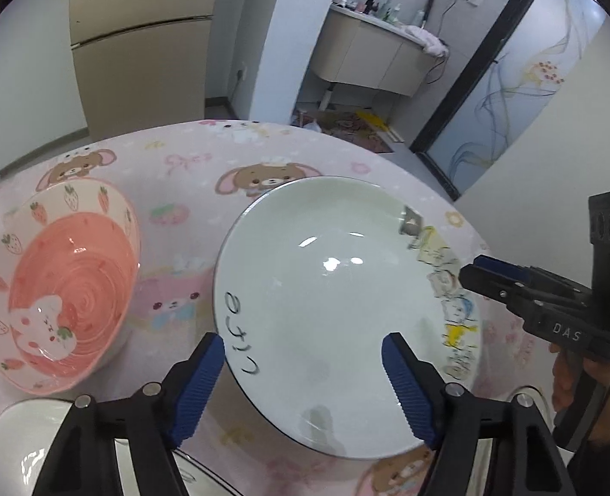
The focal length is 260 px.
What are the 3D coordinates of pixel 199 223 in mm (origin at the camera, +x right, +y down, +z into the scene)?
(-80, -20, 190)

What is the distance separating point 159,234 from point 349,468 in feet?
0.69

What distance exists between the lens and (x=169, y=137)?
231mm

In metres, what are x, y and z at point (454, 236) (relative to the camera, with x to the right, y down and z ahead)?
(0.175, -0.016, 0.273)

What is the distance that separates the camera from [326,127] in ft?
5.39

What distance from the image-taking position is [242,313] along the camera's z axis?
5.77 inches

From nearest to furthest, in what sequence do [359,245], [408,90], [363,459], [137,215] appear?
[363,459] → [137,215] → [359,245] → [408,90]

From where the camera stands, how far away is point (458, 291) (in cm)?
19.9

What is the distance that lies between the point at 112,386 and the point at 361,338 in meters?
0.17

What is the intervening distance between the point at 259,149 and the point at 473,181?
70.54 inches

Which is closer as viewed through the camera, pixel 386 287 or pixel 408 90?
pixel 386 287

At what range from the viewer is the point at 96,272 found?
13.3 cm

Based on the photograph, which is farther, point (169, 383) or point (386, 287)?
point (386, 287)

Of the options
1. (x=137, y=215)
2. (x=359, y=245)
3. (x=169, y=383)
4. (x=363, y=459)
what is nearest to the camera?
(x=169, y=383)

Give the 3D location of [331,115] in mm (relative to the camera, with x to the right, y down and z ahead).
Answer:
(196, -980, 1766)

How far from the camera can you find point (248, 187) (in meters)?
0.22

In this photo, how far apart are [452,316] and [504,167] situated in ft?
0.98

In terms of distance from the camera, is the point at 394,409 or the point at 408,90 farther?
the point at 408,90

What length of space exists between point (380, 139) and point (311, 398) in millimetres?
1972

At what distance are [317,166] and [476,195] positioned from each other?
310 millimetres

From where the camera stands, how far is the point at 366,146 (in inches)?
65.88

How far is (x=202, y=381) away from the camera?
7.8 centimetres

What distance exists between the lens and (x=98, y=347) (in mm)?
114
